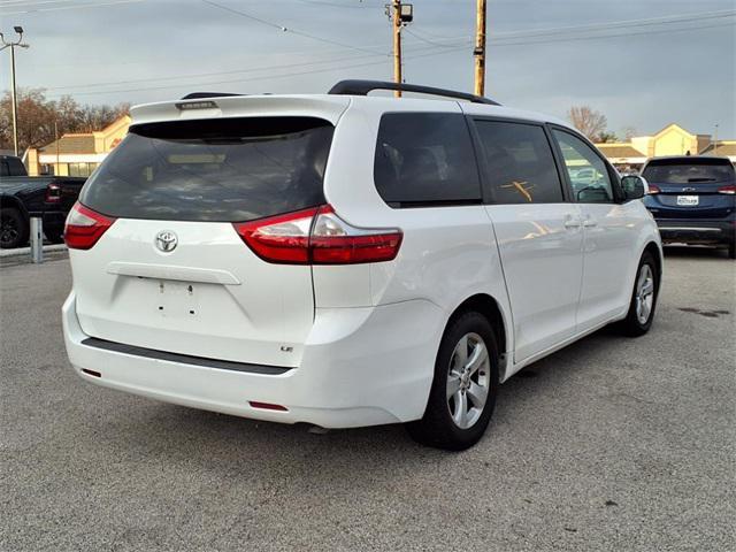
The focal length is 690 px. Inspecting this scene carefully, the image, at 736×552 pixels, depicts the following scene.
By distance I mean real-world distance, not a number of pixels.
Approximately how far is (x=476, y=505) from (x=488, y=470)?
37 centimetres

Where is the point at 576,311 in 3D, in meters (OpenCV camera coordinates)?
(1.45, 0.24, 4.78)

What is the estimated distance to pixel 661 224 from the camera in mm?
11500

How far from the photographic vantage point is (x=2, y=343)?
5953 mm

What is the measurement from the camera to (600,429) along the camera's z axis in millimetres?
3951

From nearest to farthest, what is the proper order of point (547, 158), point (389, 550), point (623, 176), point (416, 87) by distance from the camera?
1. point (389, 550)
2. point (416, 87)
3. point (547, 158)
4. point (623, 176)

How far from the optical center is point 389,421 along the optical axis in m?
3.12

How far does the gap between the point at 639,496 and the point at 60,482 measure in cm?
272

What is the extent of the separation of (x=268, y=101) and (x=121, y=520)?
1932 millimetres

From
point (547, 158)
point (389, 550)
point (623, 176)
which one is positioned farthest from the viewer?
point (623, 176)

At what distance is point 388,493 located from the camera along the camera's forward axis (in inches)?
125

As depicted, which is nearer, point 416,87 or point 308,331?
point 308,331

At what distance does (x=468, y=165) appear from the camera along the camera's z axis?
3775 millimetres

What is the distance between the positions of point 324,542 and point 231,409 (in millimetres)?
701

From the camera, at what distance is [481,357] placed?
3.71 metres

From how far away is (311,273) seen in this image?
287 centimetres

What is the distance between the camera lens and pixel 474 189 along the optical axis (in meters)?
3.75

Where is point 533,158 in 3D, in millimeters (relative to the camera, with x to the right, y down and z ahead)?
(1063, -760, 4445)

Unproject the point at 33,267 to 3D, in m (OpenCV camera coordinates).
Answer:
(-5.32, -0.14, 10.98)

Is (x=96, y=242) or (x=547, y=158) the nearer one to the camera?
(x=96, y=242)

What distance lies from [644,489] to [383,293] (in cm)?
155

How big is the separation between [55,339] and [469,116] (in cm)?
424

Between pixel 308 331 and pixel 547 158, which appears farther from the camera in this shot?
pixel 547 158
